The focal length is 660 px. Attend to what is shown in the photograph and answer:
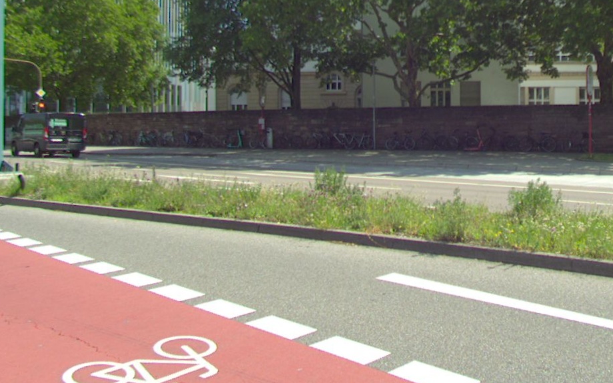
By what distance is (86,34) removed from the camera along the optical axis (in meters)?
51.8

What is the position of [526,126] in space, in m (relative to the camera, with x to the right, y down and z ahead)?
(10.46, -2.91, 30.46)

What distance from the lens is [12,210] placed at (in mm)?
11737

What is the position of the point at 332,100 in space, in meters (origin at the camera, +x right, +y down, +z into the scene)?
(2.31, -7.79, 58.71)

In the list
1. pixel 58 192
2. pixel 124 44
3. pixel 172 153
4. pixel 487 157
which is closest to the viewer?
pixel 58 192

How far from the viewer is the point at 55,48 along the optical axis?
50.1 meters

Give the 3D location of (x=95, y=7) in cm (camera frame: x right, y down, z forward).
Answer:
(-1566, -1347, 5118)

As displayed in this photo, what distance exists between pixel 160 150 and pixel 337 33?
19773mm

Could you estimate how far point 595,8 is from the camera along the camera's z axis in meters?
24.0

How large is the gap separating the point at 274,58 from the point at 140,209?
88.9 feet

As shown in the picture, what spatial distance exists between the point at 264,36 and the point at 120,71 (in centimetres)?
3024

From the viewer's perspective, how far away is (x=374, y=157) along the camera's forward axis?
30.4 m

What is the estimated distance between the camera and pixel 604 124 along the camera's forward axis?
28600 mm

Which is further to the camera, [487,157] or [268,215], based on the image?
[487,157]

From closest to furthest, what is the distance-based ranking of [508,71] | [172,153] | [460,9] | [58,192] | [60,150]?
[58,192] → [460,9] → [60,150] → [508,71] → [172,153]

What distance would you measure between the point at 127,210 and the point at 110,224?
79 cm

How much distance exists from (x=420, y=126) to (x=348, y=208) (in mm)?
25123

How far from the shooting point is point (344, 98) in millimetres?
58450

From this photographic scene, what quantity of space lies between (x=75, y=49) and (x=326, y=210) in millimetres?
48401

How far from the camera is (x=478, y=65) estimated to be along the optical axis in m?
37.2

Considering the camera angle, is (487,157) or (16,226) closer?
(16,226)

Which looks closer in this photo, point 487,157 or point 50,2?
point 487,157

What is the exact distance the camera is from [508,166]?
22.5 meters
